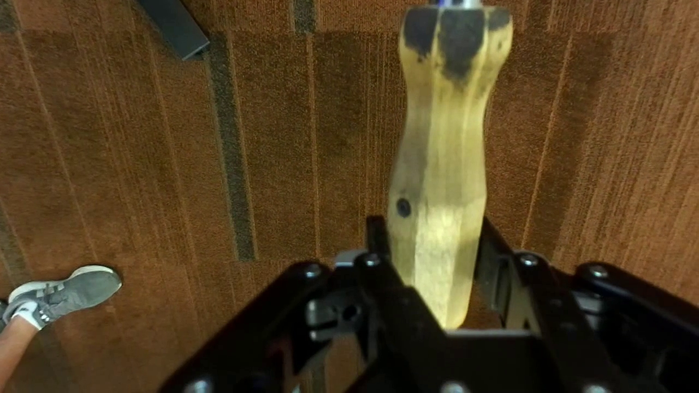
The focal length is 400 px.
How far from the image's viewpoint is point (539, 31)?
3.019 feet

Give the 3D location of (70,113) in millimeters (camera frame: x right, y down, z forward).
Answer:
(-650, -194, 925)

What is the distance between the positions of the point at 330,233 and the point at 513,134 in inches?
21.92

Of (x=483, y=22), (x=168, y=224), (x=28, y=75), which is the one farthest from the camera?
(x=168, y=224)

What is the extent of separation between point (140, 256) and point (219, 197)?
30.0 centimetres

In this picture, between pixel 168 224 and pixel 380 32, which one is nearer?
pixel 380 32

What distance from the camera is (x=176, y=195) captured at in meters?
1.044

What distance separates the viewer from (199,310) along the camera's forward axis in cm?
122.8

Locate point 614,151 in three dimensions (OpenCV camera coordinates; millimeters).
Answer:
(710, -125, 1087)

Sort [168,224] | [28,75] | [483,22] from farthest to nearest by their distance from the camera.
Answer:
[168,224] > [28,75] > [483,22]

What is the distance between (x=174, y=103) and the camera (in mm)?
936

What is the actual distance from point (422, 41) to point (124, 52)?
962 millimetres

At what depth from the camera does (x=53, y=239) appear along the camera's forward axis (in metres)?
1.066

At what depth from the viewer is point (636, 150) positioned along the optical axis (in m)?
1.093

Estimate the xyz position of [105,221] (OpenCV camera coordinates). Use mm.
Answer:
(-653, 65, 1059)

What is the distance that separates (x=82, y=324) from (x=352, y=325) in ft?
4.604

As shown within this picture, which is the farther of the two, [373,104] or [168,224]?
[168,224]

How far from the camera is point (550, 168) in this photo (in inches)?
43.01

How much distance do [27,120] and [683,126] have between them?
1.640 meters

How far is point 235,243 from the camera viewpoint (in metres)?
1.126

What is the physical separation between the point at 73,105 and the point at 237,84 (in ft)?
1.227

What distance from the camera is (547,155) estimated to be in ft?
3.517
